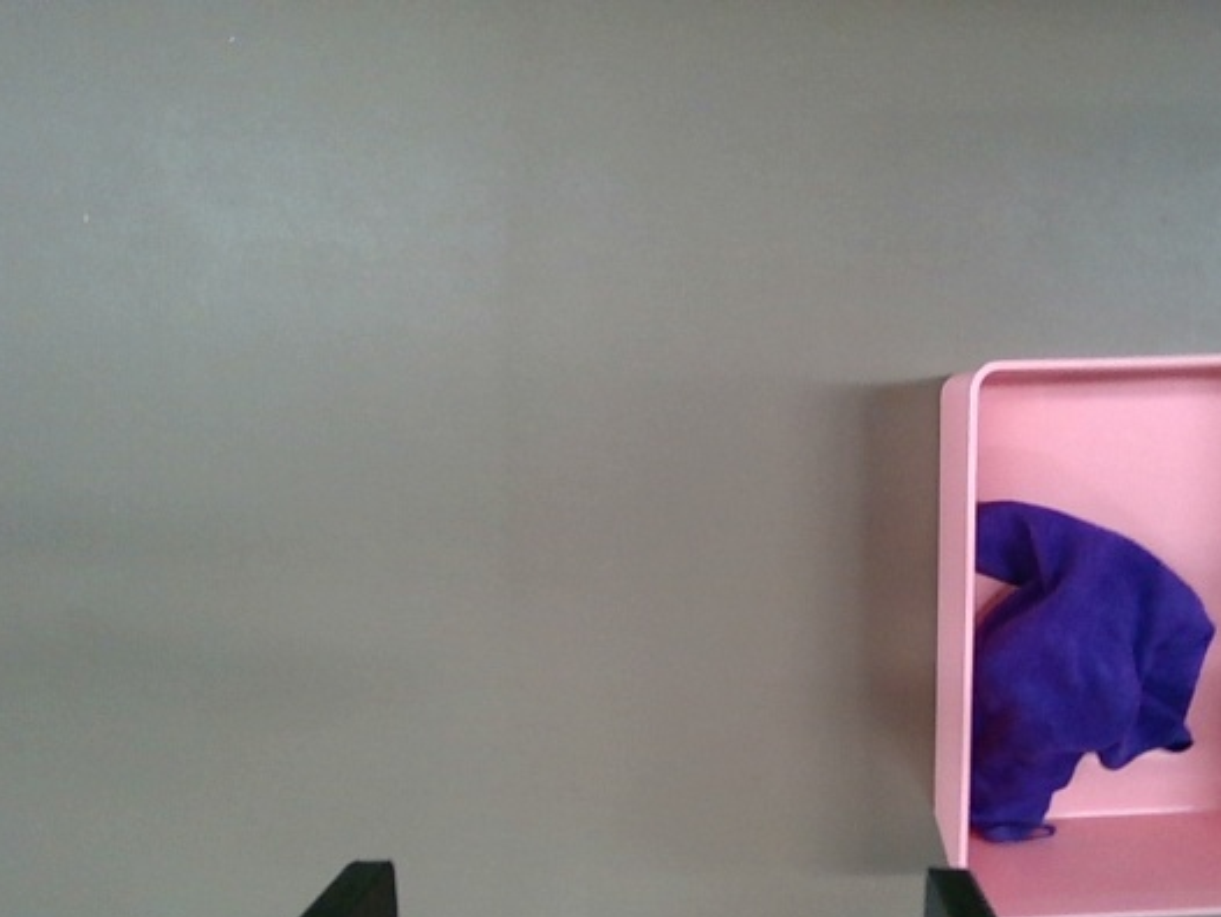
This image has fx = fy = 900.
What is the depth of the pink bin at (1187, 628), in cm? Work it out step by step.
Real size ≈ 33.2 cm
Opposite edges: (1183, 913), (1191, 358)
Apparent size = √((1191 - 1183)² + (913 - 358)²) = 555 px
Distance from the camera = focal length × real size / apparent size = 900 × 33.2 / 555 = 53.8 cm
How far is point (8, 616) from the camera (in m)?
0.57
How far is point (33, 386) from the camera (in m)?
0.54
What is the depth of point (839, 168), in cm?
51.8
